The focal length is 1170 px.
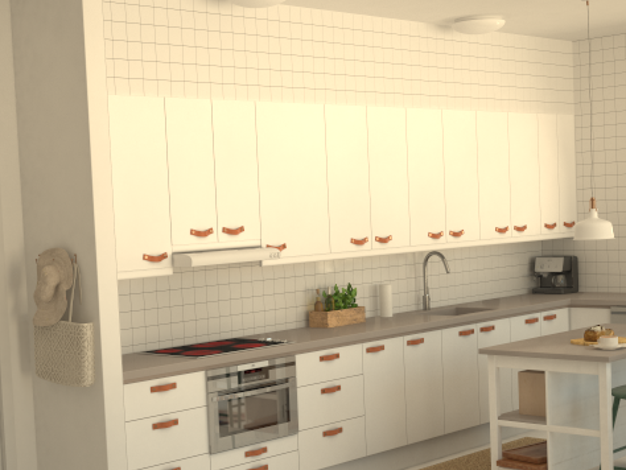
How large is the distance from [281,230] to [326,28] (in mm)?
1310

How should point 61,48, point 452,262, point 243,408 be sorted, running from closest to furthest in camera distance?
point 61,48, point 243,408, point 452,262

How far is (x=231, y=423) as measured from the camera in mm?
6278

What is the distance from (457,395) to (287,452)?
1655mm

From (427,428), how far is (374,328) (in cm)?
80

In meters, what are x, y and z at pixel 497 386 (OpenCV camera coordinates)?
(1.03, 0.85, 6.62)

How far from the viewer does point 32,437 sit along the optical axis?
6.00 m

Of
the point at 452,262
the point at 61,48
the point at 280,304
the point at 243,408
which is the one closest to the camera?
the point at 61,48

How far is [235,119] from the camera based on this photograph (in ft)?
21.9

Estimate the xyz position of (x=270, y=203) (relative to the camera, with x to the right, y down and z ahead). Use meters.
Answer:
(-0.25, -0.18, 6.86)

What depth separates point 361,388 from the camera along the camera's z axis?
710 cm

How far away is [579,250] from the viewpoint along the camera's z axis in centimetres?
944

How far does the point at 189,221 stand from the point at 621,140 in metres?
4.15

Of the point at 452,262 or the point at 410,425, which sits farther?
the point at 452,262

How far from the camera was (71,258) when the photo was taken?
5.71 meters

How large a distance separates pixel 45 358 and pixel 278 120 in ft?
6.76

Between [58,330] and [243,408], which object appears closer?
[58,330]

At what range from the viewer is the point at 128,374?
5.74 metres

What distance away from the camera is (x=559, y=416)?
21.3ft

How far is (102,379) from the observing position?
5595 millimetres

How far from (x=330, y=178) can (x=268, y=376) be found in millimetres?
1416

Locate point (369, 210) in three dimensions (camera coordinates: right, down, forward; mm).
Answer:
(355, -154, 7533)
